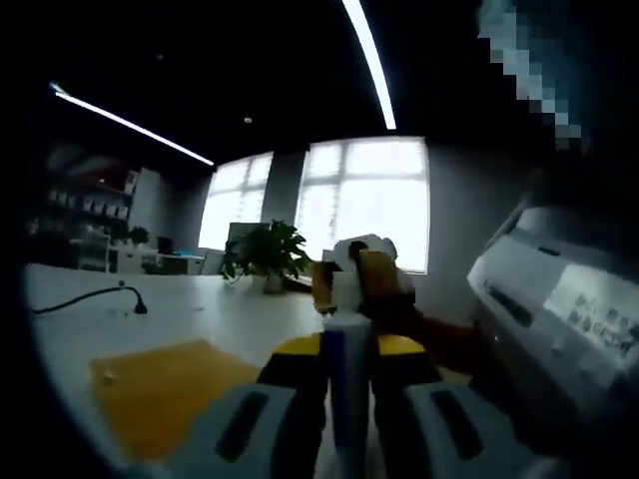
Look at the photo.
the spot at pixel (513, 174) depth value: 79.2 in.
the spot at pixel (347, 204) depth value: 114.8 in.
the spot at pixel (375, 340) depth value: 3.9 in.
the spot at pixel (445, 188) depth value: 95.1 in.
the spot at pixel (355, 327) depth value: 3.9 in.
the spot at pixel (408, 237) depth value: 101.1 in.
